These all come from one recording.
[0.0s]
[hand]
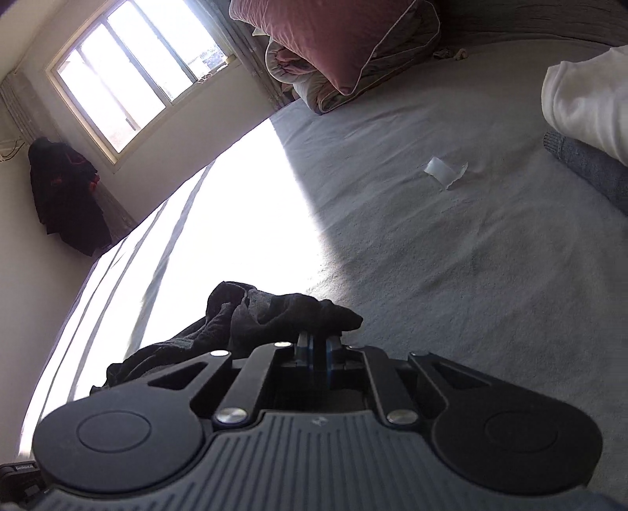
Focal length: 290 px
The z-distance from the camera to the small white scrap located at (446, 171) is 242 mm.
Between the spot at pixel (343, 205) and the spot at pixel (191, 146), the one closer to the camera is the spot at pixel (343, 205).
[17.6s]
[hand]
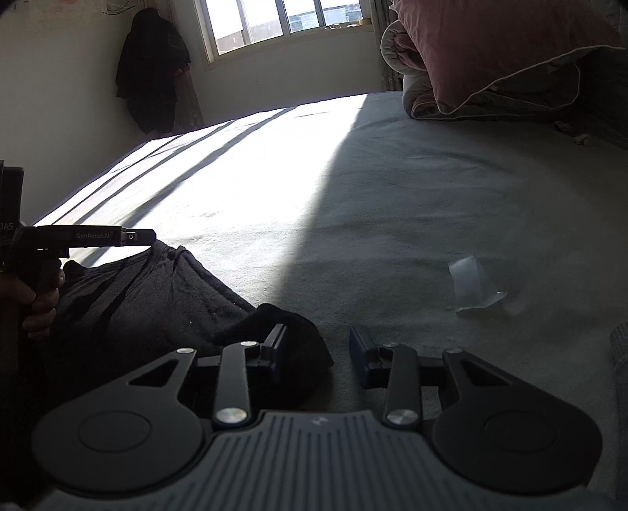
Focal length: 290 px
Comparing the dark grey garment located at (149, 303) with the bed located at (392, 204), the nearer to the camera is the dark grey garment.
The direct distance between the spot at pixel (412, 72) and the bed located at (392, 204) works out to 531 mm.
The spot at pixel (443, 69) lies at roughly 399 mm from the camera.
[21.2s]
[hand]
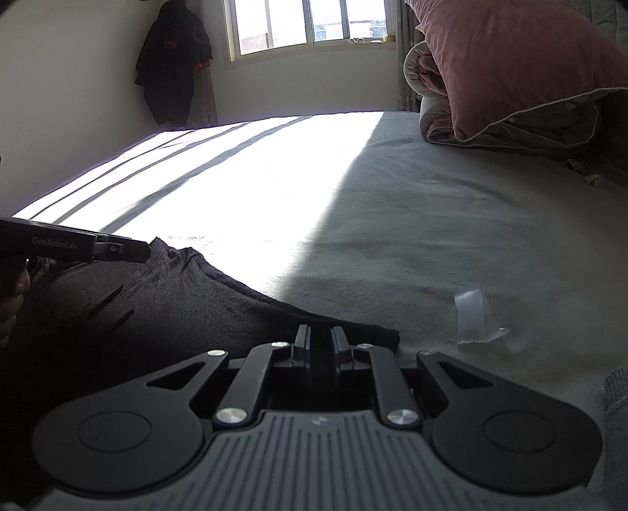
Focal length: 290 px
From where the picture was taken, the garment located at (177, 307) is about 186 mm away.
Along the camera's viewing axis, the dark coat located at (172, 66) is 1722 mm out.
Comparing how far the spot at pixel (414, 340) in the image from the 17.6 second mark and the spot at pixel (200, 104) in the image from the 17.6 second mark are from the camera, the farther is the spot at pixel (200, 104) in the image from the 17.6 second mark.
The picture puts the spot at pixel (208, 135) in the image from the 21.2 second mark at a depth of 1071 mm.
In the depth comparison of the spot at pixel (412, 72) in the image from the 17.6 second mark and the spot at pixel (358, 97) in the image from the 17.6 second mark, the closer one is the spot at pixel (412, 72) in the image from the 17.6 second mark.
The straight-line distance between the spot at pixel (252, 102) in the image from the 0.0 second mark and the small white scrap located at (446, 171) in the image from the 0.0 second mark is 2242 mm.
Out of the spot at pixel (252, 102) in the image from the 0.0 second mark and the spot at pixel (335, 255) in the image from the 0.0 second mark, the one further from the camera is the spot at pixel (252, 102) in the image from the 0.0 second mark.
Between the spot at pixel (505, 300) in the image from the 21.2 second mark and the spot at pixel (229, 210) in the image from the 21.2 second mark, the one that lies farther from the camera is the spot at pixel (229, 210) in the image from the 21.2 second mark.
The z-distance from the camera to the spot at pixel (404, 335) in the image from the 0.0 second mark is 169 mm.
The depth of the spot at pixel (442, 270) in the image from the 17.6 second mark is 189 mm.
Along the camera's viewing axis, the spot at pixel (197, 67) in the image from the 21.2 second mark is 1846 mm out.
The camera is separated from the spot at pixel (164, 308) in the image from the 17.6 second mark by 187 mm.
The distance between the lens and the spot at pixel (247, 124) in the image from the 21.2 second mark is 1186 mm.
